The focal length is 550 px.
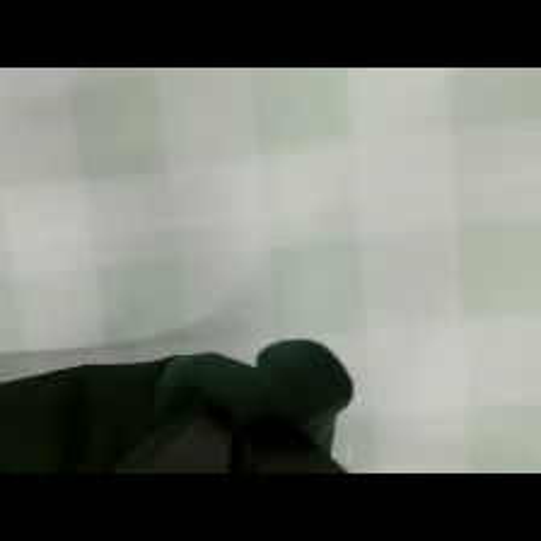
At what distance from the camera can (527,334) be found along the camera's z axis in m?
0.252

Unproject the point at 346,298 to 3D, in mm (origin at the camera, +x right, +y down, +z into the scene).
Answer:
(52, -1, 259)

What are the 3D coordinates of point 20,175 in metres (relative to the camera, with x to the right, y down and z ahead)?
(-0.104, -0.061, 0.268)

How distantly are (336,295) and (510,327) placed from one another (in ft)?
0.260

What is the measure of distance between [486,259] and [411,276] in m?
0.033

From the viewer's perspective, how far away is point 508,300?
250mm

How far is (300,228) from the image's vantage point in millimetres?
257

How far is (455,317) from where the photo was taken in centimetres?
25.4

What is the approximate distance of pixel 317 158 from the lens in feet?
0.824

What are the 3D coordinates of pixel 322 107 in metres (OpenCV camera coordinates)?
(0.039, -0.086, 0.247)

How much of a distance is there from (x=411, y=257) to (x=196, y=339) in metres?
0.108

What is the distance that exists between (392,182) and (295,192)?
4.3 centimetres

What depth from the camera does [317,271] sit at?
0.851ft

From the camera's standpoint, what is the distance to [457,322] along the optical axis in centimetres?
25.4

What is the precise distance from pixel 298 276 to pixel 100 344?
104 millimetres

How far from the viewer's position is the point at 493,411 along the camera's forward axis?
25.8 cm

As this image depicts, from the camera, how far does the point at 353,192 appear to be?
251 millimetres
